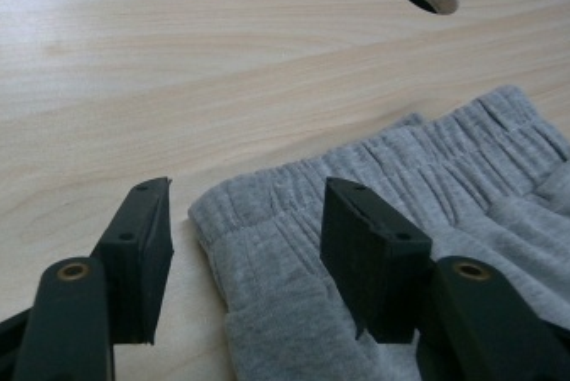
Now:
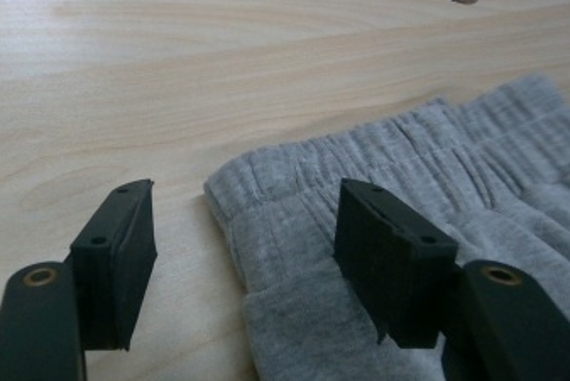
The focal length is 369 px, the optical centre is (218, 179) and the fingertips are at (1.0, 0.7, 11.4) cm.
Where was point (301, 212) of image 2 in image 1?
[275, 236]
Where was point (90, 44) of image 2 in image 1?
[81, 80]
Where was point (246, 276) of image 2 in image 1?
[226, 296]
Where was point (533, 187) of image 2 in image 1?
[500, 201]
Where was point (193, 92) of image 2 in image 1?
[178, 120]
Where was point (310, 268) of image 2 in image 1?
[282, 288]
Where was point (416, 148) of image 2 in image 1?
[384, 170]
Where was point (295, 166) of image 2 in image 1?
[270, 192]
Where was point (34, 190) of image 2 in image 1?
[33, 222]
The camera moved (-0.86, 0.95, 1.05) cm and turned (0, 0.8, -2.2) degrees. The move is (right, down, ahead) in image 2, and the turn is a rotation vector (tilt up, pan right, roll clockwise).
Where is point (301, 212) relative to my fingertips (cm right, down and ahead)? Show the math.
Same point in image 1: (275, 236)
Lens distortion: small
Without the rotation = (275, 236) rotated by (0, -0.8, 2.2) degrees = (268, 238)
Shift in x = 268 - 301 = -33 px
Pixels from centre = 268 - 218 = 50 px
Depth = (focal length × move right - pixels from centre × move ahead) / shift = (369 × (-0.86) - 50 × 1.05) / (-33) = (-317.34 - 52.5) / (-33) = -369.84 / (-33) = 11.2 cm
Right of the camera = (x - centre x) × depth / focal length = (301 - 218) × 11.2 / 369 = 2.5 cm
Down from the camera = (y - centre y) × depth / focal length = (212 - 179) × 11.2 / 369 = 1.0 cm
From the fingertips = (right, down, depth) - fingertips = (2.5, 1.0, 11.2) - (1.0, 0.7, 11.4) = (1.5, 0.3, -0.2) cm
Would closing now pinch that exact spot? yes
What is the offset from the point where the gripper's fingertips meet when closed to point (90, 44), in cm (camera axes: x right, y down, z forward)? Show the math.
Same point in image 1: (81, 80)
Lens distortion: small
Without the rotation = (81, 80) rotated by (0, -0.8, 2.2) degrees = (79, 74)
Shift in y = 74 - 44 = 30 px
Pixels from centre = 74 - 179 = -105 px
Depth = (focal length × move down - pixels from centre × move ahead) / shift = (369 × 0.95 - (-105) × 1.05) / 30 = (350.55 - (-110.25)) / 30 = 460.8 / 30 = 15.4 cm
Right of the camera = (x - centre x) × depth / focal length = (90 - 218) × 15.4 / 369 = -5.3 cm
Down from the camera = (y - centre y) × depth / focal length = (44 - 179) × 15.4 / 369 = -5.6 cm
From the fingertips = (right, down, depth) - fingertips = (-5.3, -5.6, 15.4) - (1.0, 0.7, 11.4) = (-6.3, -6.3, 4.0) cm
Would closing now pinch that exact spot? no
